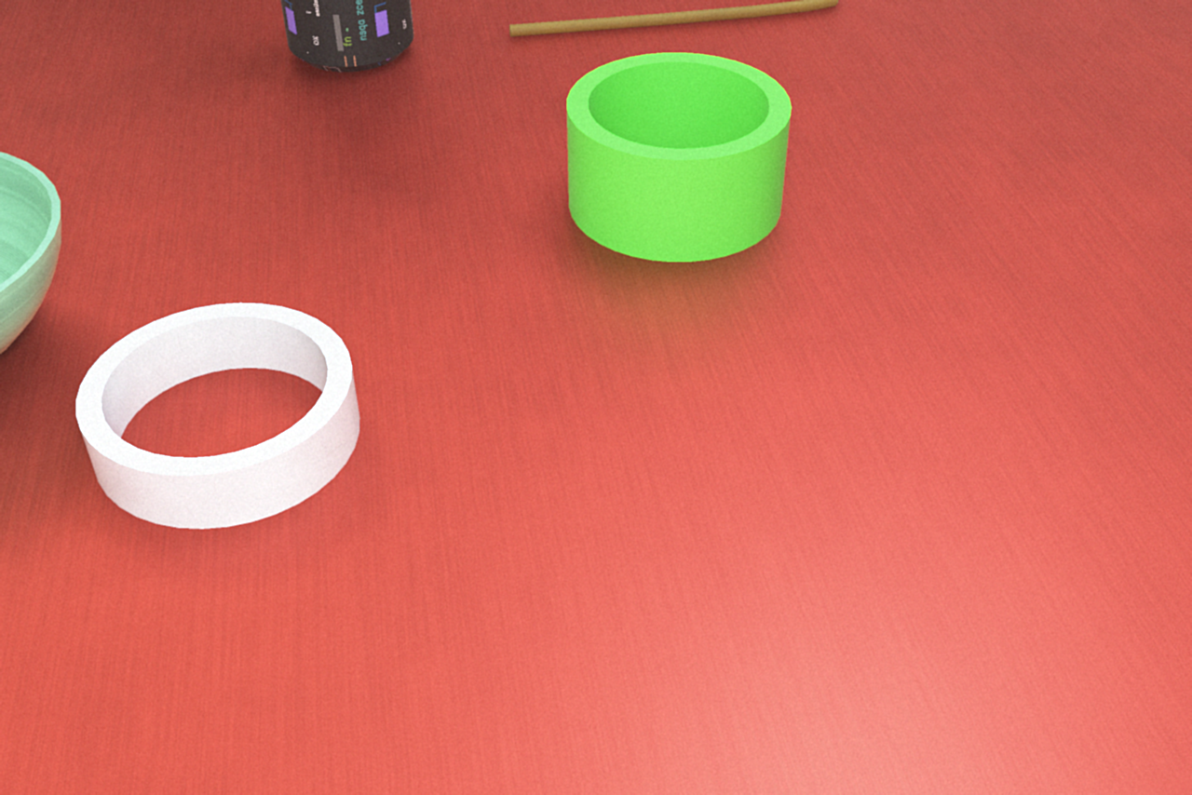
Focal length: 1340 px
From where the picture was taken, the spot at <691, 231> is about 54.6 cm away.
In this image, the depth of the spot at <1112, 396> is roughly 48.9 cm.
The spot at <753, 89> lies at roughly 57.6 cm from the camera.
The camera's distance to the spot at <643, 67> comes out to 58.8 cm.
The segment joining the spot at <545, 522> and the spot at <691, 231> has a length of 16.1 cm.
